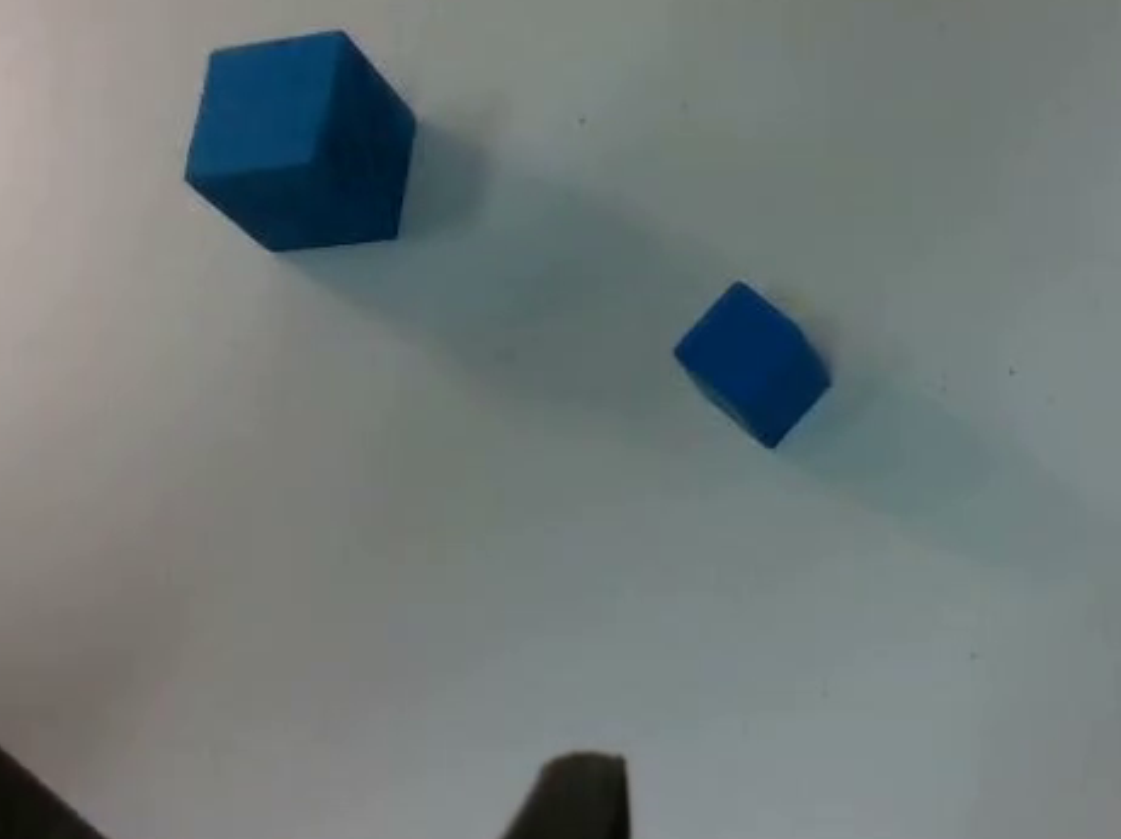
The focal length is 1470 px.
Prompt: For a two-finger grasp, how wide is the small blue cube in centimetres?
Response: That'd be about 4.1 cm.

Prompt: How far back from the lens is the small blue cube in centimetres?
Response: Looks like 40.5 cm.

